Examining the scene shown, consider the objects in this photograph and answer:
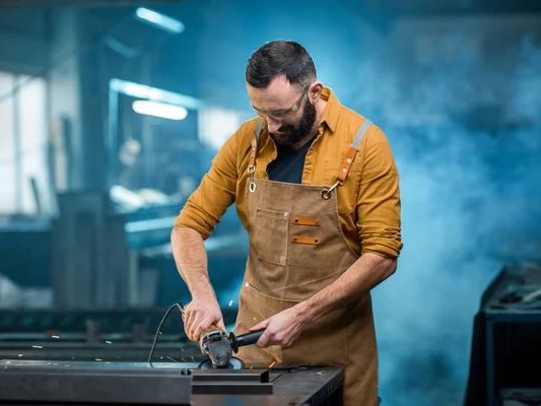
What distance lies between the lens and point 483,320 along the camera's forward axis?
3.46 metres

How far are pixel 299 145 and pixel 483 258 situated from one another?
155 inches

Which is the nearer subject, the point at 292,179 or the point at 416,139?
the point at 292,179

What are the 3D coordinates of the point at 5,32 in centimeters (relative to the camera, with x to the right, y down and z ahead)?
(-240, -154, 749)

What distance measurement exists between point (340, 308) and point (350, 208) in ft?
0.89

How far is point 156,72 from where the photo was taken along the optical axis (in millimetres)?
7348

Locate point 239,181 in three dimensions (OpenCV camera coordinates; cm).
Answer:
(-9, -6, 239)

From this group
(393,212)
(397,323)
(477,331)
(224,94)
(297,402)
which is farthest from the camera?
(224,94)

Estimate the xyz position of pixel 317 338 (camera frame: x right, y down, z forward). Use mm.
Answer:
(126, 367, 2234)

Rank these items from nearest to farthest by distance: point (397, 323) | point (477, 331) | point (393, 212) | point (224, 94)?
point (393, 212), point (477, 331), point (397, 323), point (224, 94)

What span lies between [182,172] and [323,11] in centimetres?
186

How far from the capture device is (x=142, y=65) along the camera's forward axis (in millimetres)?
7392

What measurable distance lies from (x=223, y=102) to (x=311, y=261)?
497 cm

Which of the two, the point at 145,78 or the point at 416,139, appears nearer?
the point at 416,139

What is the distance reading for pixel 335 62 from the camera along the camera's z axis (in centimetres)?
637

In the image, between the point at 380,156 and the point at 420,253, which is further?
the point at 420,253

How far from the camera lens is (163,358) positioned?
3246mm

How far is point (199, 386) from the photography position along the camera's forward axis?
1804 millimetres

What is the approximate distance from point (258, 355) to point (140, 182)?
512cm

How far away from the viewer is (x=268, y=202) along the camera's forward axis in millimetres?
2273

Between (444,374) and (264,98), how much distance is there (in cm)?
378

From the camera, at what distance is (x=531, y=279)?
4.47m

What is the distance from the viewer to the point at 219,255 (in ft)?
23.7
